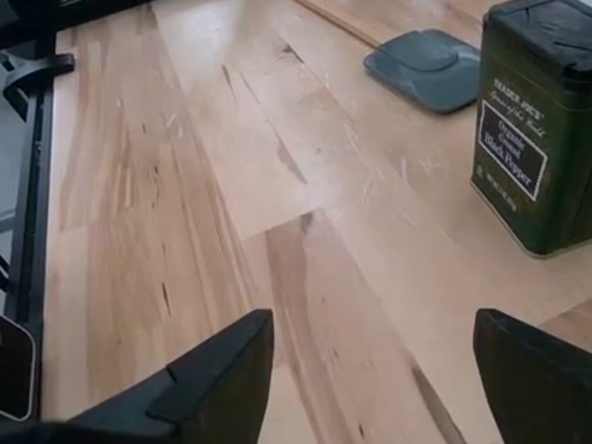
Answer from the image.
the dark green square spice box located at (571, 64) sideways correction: Right 0.057 metres.
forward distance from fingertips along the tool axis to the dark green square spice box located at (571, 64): 0.048 metres.
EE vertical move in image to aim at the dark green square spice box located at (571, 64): Up.
